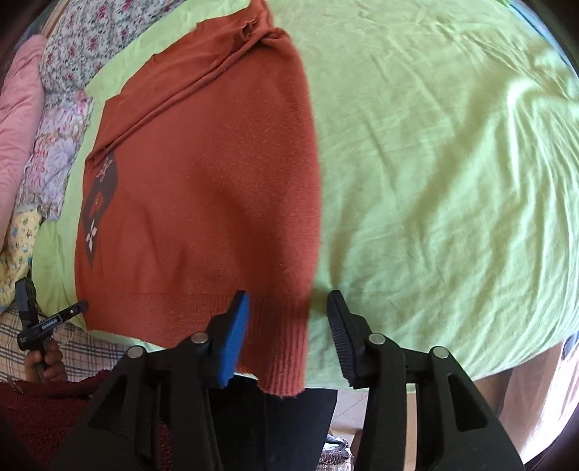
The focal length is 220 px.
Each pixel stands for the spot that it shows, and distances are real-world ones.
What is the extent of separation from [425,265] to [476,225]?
0.128 feet

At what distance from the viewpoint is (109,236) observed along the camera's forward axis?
9.15 inches

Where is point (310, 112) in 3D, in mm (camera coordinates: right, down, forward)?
(17, -92, 144)

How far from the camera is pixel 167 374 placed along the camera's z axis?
0.06 metres

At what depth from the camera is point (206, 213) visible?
0.17 m

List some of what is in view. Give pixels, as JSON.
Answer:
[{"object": "pink cushion", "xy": [18, 120]}]

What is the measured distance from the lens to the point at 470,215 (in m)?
0.09

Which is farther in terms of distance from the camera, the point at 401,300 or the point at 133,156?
the point at 133,156

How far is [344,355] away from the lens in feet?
0.26

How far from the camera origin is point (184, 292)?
16.1 centimetres

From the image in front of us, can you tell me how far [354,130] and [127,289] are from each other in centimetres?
26.1

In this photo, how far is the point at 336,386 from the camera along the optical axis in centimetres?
11.6

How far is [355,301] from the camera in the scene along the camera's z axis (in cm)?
11.4

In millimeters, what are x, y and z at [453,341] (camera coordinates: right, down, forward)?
(91, 56, 87)

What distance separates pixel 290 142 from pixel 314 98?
0.05 m

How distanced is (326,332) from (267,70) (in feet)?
0.77

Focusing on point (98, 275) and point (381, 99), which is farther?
point (98, 275)
